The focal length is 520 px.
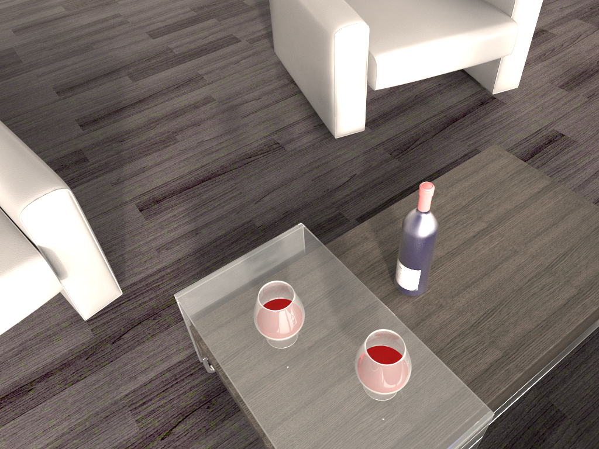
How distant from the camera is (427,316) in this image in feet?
4.41

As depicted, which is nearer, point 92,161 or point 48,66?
point 92,161

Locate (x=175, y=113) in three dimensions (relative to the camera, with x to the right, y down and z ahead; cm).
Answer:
(-60, -44, 248)

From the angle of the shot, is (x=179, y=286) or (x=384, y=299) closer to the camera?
(x=384, y=299)

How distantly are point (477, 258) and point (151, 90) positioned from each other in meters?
1.86

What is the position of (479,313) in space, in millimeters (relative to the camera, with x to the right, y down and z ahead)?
(467, 281, 1341)

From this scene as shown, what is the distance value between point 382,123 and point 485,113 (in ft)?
1.55

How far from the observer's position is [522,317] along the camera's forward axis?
1.33 metres

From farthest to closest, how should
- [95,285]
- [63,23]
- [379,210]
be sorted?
[63,23]
[379,210]
[95,285]

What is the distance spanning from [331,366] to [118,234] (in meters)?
1.12

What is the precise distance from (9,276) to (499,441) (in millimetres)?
1330

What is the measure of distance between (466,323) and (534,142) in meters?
1.18

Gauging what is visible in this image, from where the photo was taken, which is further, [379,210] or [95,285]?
[379,210]

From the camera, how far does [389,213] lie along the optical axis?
5.28 feet

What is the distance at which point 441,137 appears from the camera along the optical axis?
88.5 inches

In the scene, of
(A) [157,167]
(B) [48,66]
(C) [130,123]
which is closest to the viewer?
(A) [157,167]

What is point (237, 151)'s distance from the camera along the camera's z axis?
2253 mm

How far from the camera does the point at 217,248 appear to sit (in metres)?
1.87

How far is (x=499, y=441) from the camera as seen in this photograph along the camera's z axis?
1355 millimetres

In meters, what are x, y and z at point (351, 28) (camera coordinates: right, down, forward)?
(0.19, -0.64, 1.89)

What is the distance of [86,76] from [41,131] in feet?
1.57

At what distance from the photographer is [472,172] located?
1717 mm

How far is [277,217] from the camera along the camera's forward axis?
1.96 m
